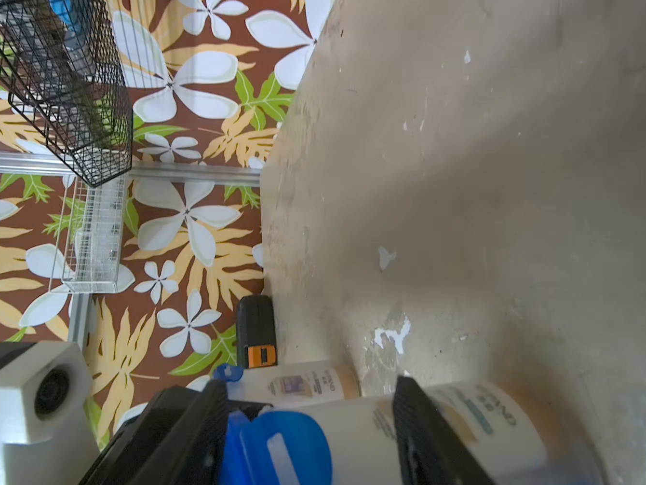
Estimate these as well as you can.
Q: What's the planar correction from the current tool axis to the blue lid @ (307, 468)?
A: 0.1 cm left, 4.3 cm down
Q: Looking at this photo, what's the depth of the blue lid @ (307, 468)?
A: 11.8 cm
